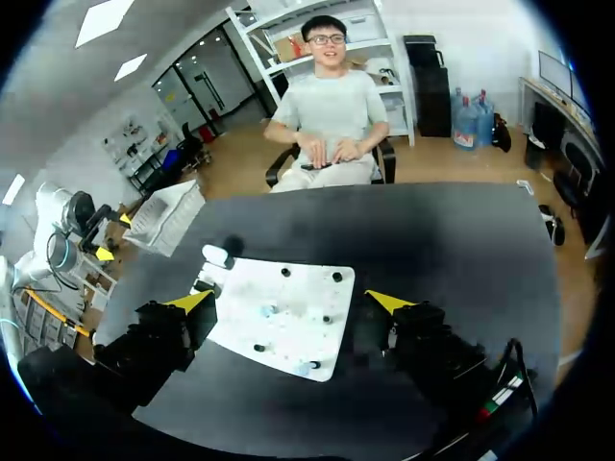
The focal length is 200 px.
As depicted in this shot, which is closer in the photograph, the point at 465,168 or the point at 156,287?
the point at 156,287

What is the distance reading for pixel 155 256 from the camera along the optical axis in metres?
0.52

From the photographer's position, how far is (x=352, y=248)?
0.985ft

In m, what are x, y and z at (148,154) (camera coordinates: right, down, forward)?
(-2.969, -1.407, 3.118)

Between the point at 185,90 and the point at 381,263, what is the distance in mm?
5079

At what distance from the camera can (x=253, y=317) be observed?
0.28m

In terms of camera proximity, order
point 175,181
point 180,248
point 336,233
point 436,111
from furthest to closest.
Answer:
point 175,181, point 436,111, point 180,248, point 336,233

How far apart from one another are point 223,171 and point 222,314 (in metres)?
2.69

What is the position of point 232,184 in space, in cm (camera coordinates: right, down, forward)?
(-75.0, -45.8, 226.8)

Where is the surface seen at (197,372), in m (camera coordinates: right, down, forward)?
(-0.163, 0.245, 0.239)

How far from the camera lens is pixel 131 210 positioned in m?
1.98

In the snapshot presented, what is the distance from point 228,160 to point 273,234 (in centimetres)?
284.3

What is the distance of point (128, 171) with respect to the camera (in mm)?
2801

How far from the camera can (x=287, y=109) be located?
32.66 inches

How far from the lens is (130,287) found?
1.554 ft

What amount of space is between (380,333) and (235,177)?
2495 mm

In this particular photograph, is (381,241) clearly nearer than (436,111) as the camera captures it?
Yes

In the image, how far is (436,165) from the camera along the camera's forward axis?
4.274ft

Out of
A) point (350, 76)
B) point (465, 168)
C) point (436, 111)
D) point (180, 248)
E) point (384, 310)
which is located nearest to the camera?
point (384, 310)

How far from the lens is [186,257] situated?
1.465 ft

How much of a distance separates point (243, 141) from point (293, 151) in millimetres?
2617

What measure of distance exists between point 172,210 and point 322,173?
0.51 meters

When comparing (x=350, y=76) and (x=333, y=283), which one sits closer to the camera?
(x=333, y=283)
